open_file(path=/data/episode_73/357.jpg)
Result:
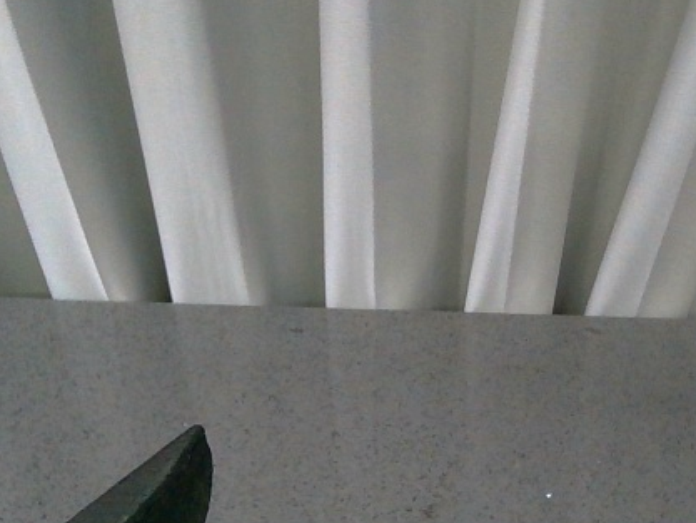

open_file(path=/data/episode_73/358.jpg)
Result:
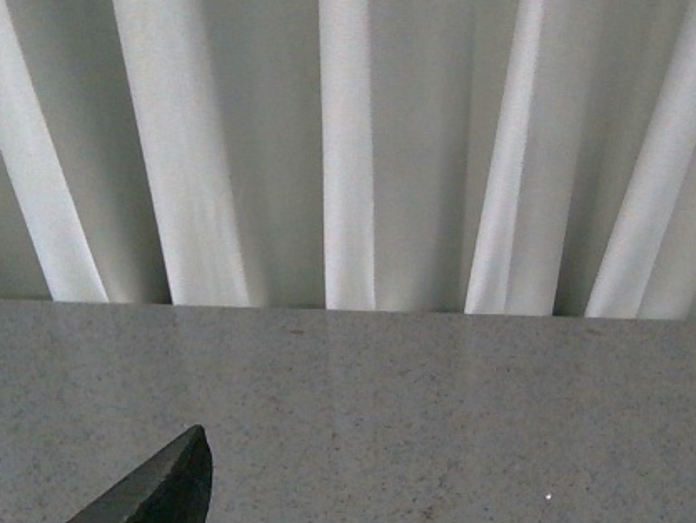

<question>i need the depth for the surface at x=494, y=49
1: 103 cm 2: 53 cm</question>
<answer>2</answer>
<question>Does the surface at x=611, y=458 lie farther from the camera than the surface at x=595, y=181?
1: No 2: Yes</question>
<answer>1</answer>
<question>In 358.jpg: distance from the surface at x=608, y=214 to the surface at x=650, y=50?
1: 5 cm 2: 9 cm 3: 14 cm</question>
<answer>3</answer>
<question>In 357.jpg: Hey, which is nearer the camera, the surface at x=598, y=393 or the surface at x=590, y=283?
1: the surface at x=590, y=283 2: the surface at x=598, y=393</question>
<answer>2</answer>
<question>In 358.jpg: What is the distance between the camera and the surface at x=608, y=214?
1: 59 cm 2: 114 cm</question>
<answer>1</answer>
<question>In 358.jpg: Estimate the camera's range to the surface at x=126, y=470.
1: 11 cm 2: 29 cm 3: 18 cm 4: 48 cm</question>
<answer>4</answer>
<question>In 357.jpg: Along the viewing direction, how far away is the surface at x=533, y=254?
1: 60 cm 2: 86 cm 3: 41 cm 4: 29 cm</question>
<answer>1</answer>
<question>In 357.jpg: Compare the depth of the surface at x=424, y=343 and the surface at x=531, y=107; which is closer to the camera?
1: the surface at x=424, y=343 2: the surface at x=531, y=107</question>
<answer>2</answer>
